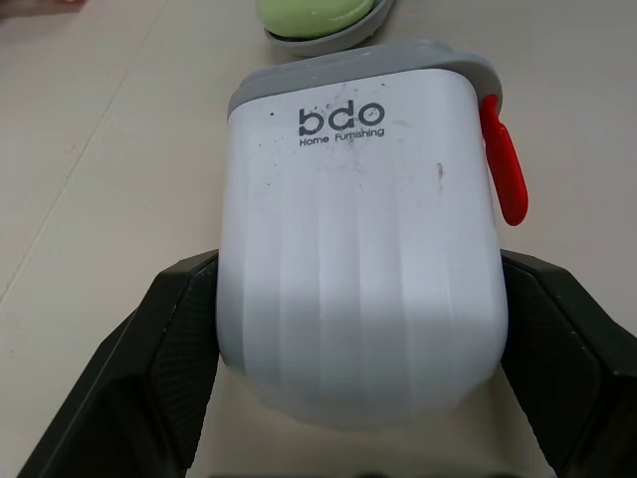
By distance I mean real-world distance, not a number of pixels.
**The spot at pixel (283, 278) is how far from the spot at pixel (600, 328)? Roughly is fine. Reply in plain English.**
Estimated: 5 cm.

**Give me the depth of the spot at pixel (600, 328). Roughly is fine. Reply in plain English.**
The spot at pixel (600, 328) sits about 6 cm away.

**how far away is the spot at pixel (202, 355) from the camera in this shot
Roughly is fine. Reply in plain English.**
Roughly 8 cm.

**Please estimate how far the spot at pixel (399, 259) lies from the spot at pixel (279, 33). Roughly is fine. Reply in plain English.**
Looks like 12 cm.

**Which one is more distant from the lens: the spot at pixel (510, 200) or the spot at pixel (150, 407)? Reply in plain English.**
Probably the spot at pixel (510, 200).

